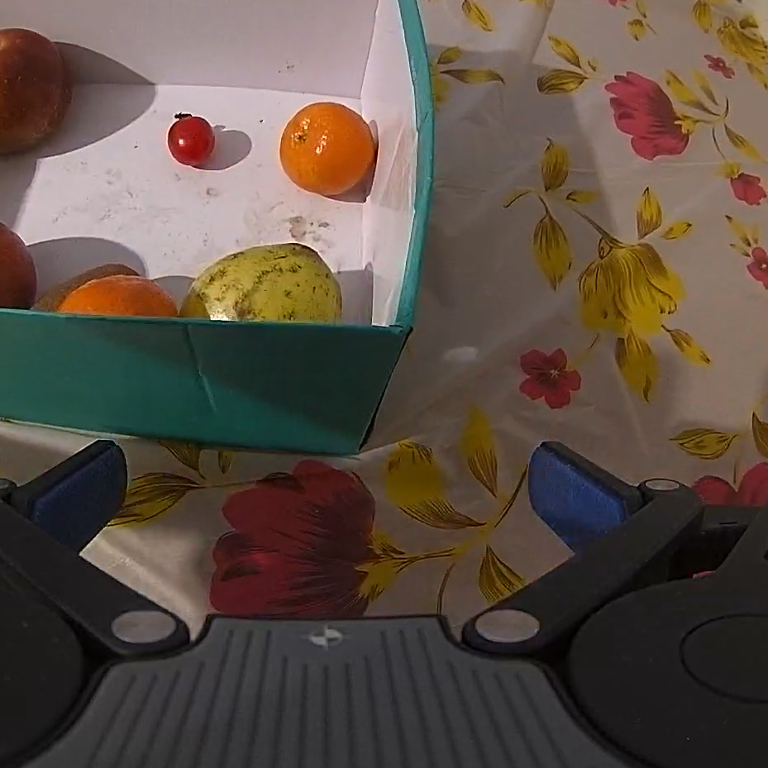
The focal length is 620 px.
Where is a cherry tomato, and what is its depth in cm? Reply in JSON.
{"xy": [191, 140], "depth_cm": 29.0}
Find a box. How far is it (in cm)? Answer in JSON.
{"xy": [86, 380], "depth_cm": 17.9}
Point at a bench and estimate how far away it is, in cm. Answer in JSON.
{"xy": [648, 256], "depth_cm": 30.3}
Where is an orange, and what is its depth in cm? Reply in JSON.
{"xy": [119, 298], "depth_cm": 19.1}
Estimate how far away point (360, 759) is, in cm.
3.9
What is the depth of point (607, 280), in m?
0.292
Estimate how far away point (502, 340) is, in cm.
27.1
